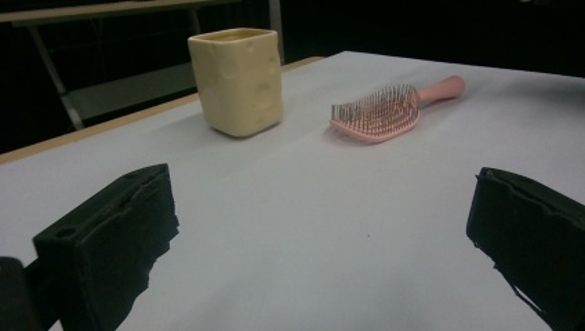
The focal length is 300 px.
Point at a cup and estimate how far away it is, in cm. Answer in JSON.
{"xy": [235, 53], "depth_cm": 30.9}
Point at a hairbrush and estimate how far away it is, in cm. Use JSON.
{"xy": [374, 119], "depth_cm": 36.1}
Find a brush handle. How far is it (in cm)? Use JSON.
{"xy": [447, 88], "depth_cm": 41.1}
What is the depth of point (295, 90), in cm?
50.6
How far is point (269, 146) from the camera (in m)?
0.344
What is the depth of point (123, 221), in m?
0.066
